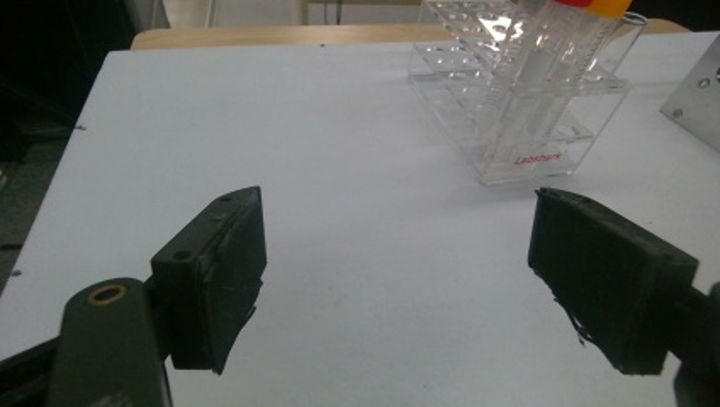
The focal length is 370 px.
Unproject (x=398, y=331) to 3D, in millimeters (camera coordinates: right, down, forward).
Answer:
(19, 62, 178)

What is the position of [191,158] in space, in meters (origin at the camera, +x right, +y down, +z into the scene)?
(-0.115, -0.031, 0.250)

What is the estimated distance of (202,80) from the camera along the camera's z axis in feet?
1.049

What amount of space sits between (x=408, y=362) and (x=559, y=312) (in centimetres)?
8.8

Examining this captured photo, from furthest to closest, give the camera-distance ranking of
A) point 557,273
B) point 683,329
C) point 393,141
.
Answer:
point 393,141, point 557,273, point 683,329

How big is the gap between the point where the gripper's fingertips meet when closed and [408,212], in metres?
0.121

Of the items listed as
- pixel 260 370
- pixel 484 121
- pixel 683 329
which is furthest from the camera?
pixel 484 121

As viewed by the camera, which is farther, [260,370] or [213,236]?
[260,370]

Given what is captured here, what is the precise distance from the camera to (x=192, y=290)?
6.4 centimetres

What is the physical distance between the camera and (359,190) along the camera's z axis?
9.56 inches

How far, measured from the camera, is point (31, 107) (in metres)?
1.034

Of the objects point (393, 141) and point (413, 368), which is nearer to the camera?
point (413, 368)

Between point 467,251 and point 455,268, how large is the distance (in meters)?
0.015

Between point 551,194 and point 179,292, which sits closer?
point 179,292

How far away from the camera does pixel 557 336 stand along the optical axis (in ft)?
0.602

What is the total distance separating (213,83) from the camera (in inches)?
12.53

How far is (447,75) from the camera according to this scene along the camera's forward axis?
1.124ft

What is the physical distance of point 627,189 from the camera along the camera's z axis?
0.268 metres

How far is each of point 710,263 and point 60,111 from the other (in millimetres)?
1456

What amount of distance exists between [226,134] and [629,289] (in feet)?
0.851

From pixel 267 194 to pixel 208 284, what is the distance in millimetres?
172

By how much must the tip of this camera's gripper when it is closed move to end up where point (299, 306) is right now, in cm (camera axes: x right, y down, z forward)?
(-3.9, 4.3, 6.9)

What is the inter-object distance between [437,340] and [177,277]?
0.469 ft

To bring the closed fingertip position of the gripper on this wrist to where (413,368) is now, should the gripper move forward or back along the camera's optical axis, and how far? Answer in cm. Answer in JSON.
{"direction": "forward", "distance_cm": 5.3}

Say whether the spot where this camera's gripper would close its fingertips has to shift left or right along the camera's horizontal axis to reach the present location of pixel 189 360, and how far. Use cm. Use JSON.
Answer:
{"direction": "left", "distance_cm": 4.1}

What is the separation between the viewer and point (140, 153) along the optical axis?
249 millimetres

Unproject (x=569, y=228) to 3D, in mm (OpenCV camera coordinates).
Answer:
(49, 6, 85)
